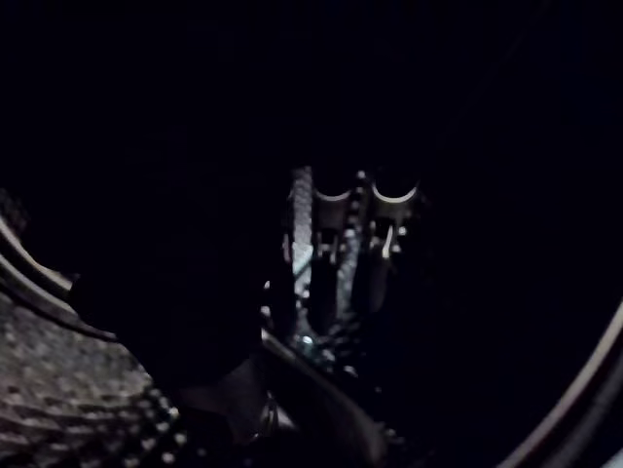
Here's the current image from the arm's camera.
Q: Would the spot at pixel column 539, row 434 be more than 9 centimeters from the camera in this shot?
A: yes
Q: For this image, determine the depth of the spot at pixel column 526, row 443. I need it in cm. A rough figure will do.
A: Maybe 13 centimeters.
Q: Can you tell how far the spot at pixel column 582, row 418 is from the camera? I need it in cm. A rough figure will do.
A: Looks like 13 centimeters.
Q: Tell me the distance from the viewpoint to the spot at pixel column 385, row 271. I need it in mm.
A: It's 125 millimeters away.
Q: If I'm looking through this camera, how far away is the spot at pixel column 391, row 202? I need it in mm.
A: Looks like 99 millimeters.
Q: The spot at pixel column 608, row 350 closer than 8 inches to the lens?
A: yes
